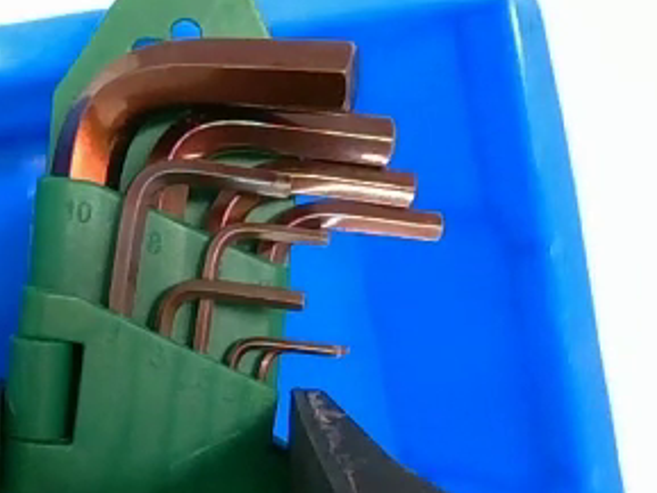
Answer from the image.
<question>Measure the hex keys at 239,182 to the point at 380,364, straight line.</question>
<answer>distance from the hex keys at 239,182 to the point at 380,364 is roughly 162 millimetres</answer>
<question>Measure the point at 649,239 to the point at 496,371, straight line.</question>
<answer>distance from the point at 649,239 to the point at 496,371 is roughly 149 millimetres</answer>
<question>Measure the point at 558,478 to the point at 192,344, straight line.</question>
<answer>distance from the point at 558,478 to the point at 192,344 is roughly 132 millimetres</answer>
